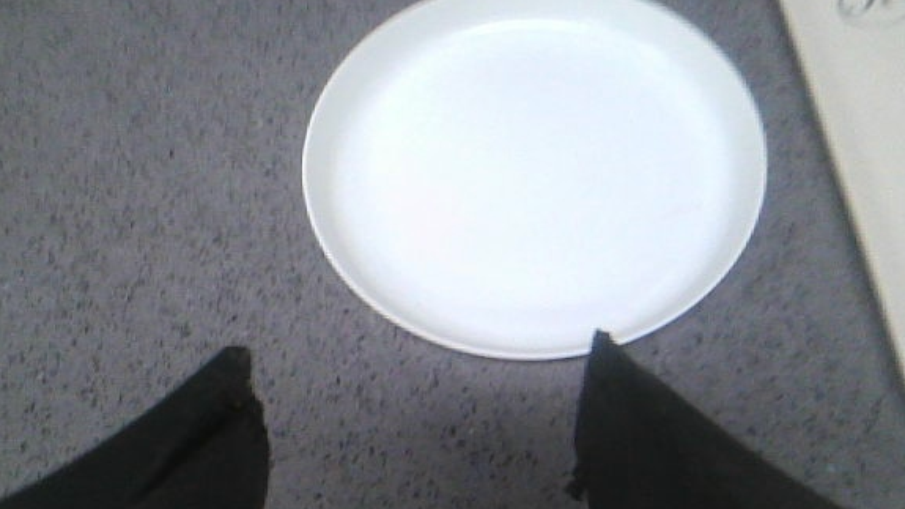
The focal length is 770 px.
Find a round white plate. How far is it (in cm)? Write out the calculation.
Location: (537, 152)
Opposite edges: (302, 167), (764, 167)
Span in the image = 764 - 302 = 462 px
True span ~ 18.1 cm
Depth = focal length * true span / span in the image = 770 * 18.1 / 462 = 30.2 cm
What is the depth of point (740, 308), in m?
0.289
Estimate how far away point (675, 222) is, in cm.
30.7
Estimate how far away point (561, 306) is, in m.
0.297
